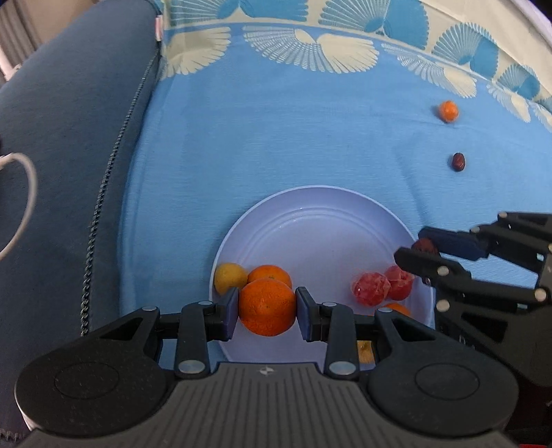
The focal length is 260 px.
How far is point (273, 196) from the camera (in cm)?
23.0
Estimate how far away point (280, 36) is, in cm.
39.4
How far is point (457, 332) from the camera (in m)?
0.087
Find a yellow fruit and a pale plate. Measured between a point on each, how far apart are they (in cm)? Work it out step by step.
Yellow fruit: pixel (229, 277), depth ~ 19.2 cm
Pale plate: pixel (321, 221), depth ~ 24.0 cm
Offset in the image plane ~ 9.1 cm
Depth offset = 24.0 - 19.2 = 4.8 cm
Total distance = sqrt(offset in the image plane**2 + depth offset**2) = sqrt(9.1**2 + 4.8**2) = 10.3 cm
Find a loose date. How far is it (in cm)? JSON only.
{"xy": [459, 161], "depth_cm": 28.3}
